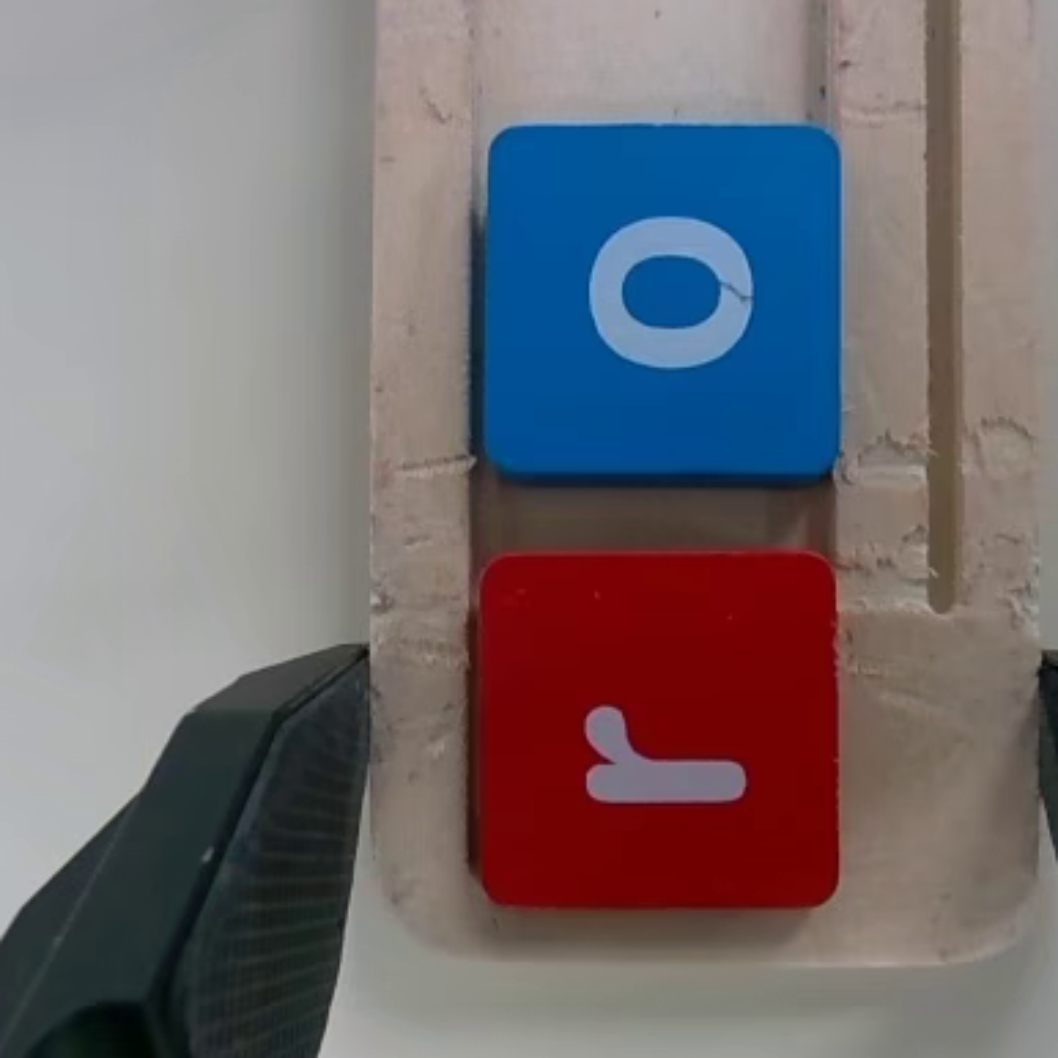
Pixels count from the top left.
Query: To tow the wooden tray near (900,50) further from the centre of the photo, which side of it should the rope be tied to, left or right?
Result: Right
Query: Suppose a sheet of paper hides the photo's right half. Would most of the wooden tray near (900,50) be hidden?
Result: Yes
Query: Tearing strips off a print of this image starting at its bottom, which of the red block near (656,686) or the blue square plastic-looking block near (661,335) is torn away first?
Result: The red block
